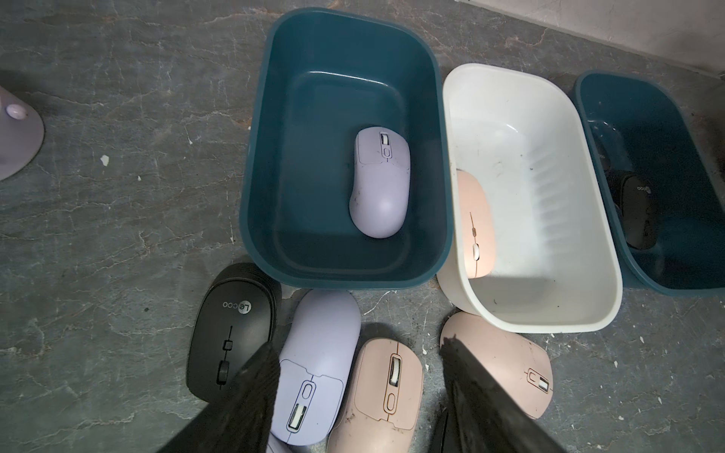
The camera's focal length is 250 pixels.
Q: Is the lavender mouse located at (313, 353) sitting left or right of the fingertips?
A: Going by the photo, left.
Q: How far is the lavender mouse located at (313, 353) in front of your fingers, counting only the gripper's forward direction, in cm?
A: About 6.5 centimeters along the axis.
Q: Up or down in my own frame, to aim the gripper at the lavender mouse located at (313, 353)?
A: Move the gripper down.
